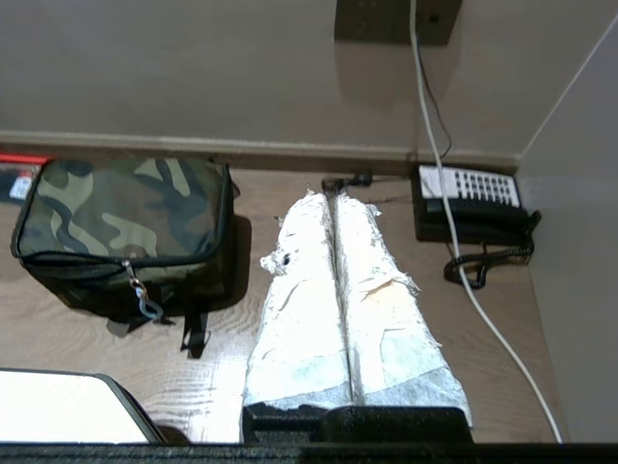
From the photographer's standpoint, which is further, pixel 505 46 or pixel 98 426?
pixel 505 46

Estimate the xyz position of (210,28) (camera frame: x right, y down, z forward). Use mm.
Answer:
(-152, -315, 639)

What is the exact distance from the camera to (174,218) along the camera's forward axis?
0.638 m

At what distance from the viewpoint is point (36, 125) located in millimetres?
842

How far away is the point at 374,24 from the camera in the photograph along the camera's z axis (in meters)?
0.619

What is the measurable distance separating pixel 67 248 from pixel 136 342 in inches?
8.24

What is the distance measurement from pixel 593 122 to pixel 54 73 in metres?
0.899

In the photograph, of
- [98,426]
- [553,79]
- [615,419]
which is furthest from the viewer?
[553,79]

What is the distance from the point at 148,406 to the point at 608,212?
2.477ft

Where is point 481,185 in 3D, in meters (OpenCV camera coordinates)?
(0.348, -0.094, 0.854)

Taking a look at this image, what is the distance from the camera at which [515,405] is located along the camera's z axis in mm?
683

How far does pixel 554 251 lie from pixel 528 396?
0.248 metres

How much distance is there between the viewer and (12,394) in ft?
1.411

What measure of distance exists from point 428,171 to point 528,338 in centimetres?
35.9

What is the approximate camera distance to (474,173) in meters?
0.866

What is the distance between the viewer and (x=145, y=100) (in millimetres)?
771

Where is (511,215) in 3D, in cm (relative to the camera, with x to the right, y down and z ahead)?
(37.5, -3.0, 78.5)

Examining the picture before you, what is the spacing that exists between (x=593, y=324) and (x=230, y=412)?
0.568 meters

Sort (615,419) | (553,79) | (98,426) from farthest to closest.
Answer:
(553,79) > (615,419) > (98,426)

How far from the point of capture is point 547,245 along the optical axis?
2.465 ft

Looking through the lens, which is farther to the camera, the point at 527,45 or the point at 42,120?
the point at 42,120

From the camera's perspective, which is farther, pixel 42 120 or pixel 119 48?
pixel 42 120

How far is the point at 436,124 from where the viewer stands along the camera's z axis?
0.798 metres
